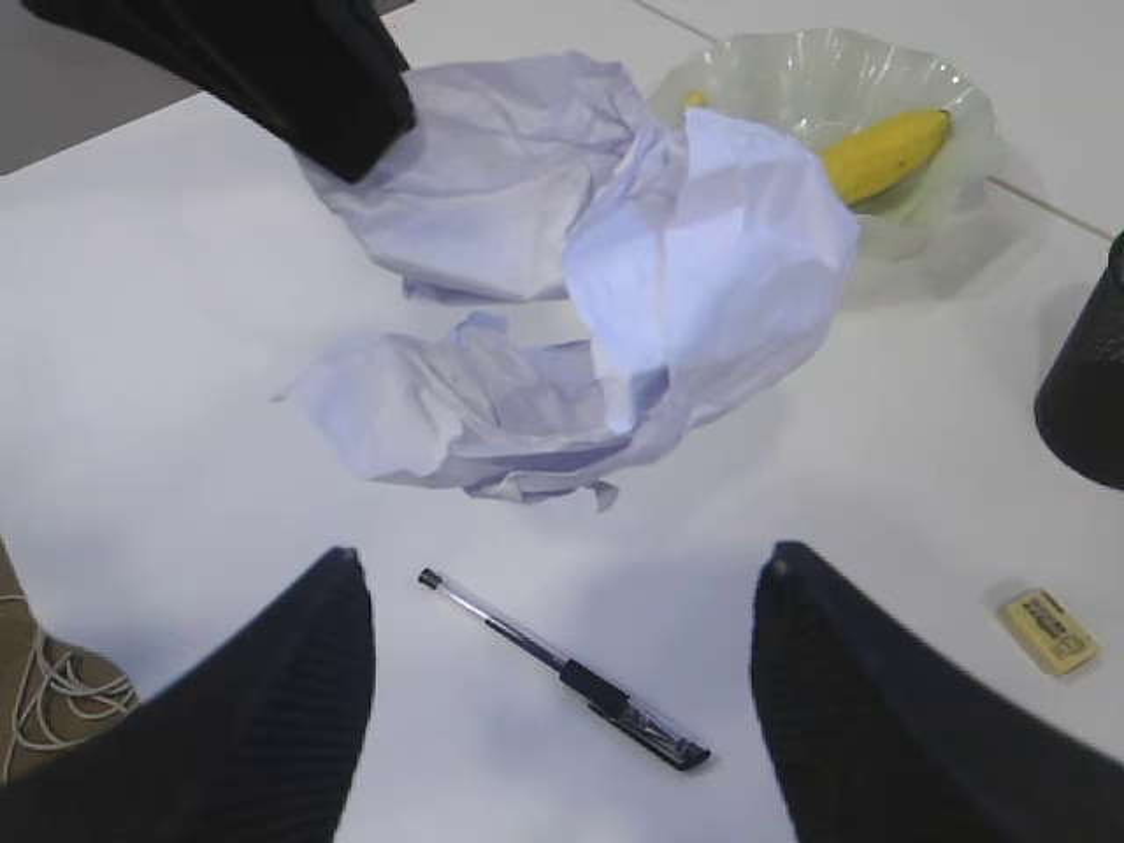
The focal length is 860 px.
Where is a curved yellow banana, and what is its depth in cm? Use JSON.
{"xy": [868, 162], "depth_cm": 54.1}
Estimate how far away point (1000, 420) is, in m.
0.450
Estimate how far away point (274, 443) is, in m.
0.481
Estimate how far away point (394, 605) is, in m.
0.409
